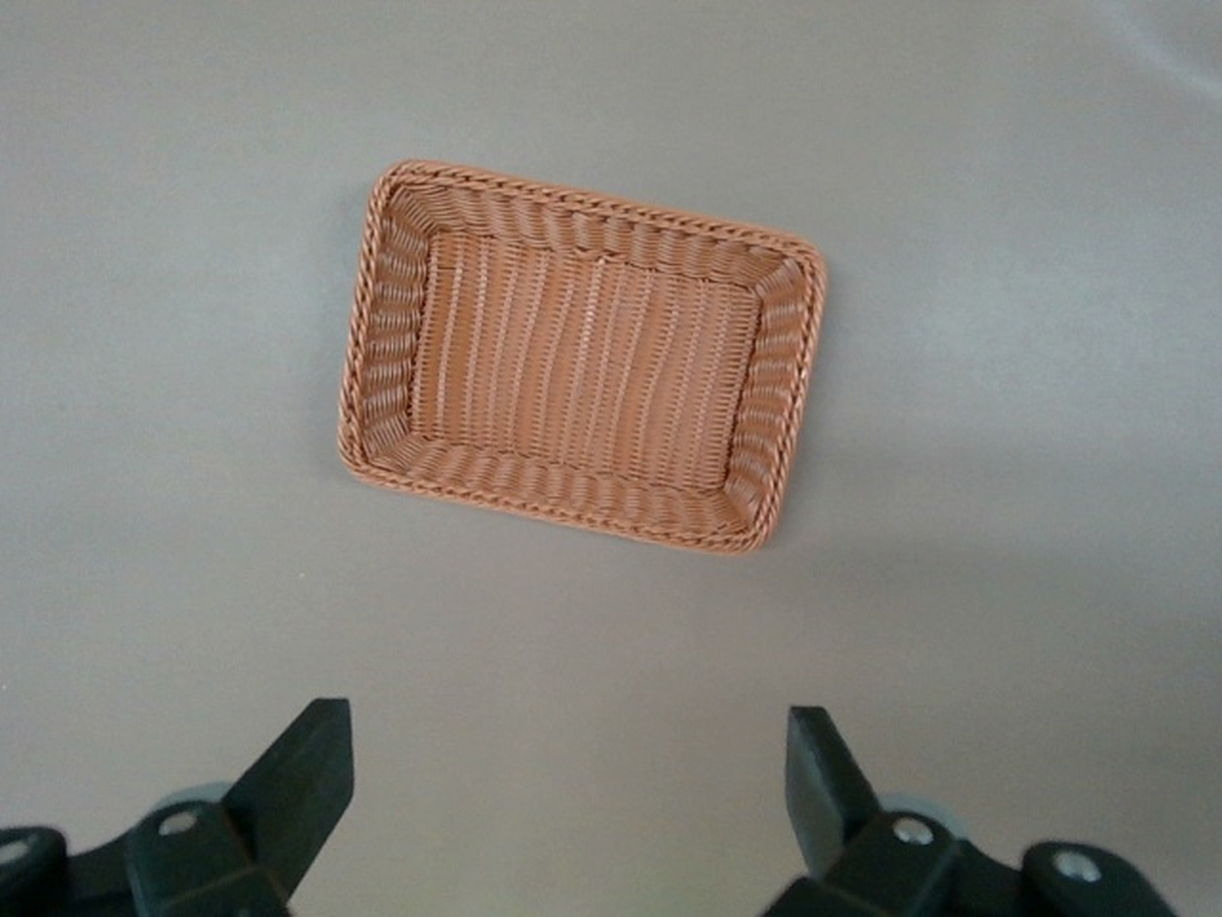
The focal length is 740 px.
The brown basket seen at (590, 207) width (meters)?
0.245 meters
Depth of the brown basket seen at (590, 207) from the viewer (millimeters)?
543 millimeters
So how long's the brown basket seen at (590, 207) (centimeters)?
34.6 centimeters
